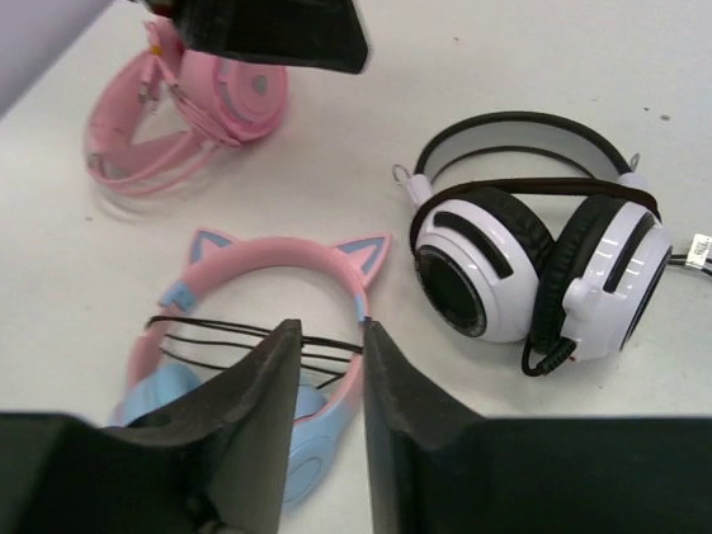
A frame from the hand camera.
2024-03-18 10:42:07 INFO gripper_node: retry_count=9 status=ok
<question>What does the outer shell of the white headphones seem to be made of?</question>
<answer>It seems to be made of glossy plastic.</answer>
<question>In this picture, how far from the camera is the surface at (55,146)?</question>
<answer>56.5 centimetres</answer>
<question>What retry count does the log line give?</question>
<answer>9 retries</answer>
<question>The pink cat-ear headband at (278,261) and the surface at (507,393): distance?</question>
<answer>20.3 centimetres</answer>
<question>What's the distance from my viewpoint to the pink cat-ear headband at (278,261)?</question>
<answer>40.8 centimetres</answer>
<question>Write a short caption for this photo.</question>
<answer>Three headphones near a robot gripper</answer>
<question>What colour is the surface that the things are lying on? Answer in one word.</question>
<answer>White</answer>
